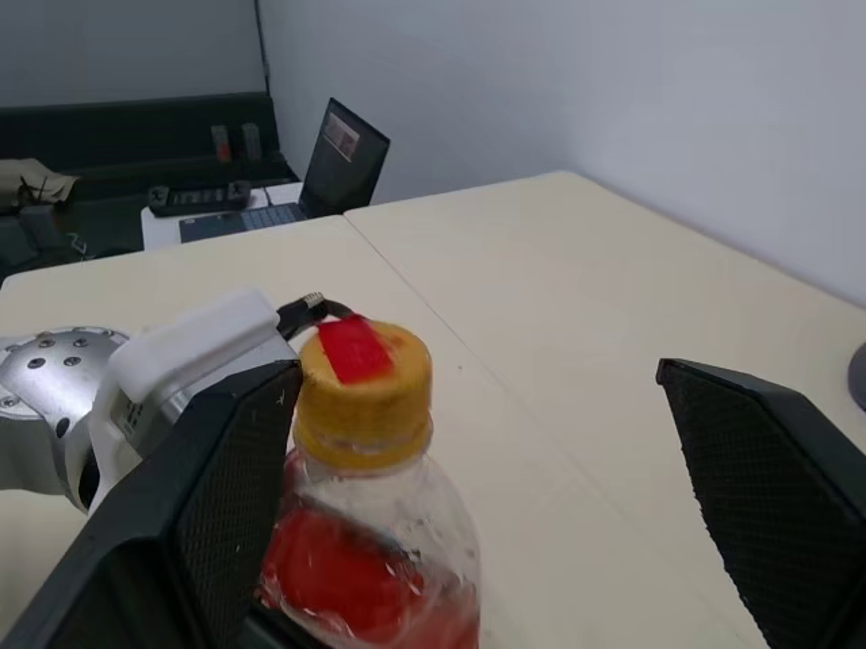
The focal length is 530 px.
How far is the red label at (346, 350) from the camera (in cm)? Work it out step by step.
Physical size ≈ 1.2 cm
Edges: (327, 357), (380, 339)
Size in the image = √((380 − 327)² + (357 − 339)²) = 56 px
Distance = focal length × physical size / size in the image = 530 × 1.2 / 56 = 11.4 cm
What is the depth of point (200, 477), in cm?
6.3
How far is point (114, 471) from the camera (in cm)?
14.9
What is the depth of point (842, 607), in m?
0.06
